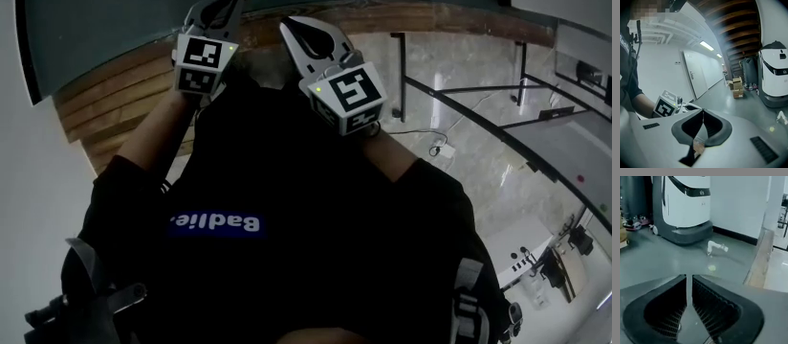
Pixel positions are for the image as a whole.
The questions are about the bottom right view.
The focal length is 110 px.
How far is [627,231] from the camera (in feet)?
4.57

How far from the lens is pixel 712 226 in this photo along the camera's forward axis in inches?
57.00

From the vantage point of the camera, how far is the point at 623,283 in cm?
77.3

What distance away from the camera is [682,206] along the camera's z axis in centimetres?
100.9

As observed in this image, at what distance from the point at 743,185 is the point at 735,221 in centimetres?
47.7

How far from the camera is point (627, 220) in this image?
1.37 metres

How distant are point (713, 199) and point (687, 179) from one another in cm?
55.6

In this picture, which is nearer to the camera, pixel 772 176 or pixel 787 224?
pixel 772 176

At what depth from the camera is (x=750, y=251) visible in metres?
1.33

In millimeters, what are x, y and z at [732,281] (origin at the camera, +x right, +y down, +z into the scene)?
(240, 185, 963)

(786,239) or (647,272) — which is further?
(786,239)

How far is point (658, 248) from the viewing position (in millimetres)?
1186

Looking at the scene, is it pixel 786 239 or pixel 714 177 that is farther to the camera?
pixel 786 239

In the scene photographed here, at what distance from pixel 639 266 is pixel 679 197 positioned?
78.1 centimetres

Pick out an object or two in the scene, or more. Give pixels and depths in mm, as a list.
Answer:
- white machine (681, 199): 961 mm

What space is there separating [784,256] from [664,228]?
6.585 ft

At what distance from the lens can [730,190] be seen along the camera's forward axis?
1.16 m

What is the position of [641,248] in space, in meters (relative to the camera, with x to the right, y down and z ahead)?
(-0.700, -0.094, 1.139)
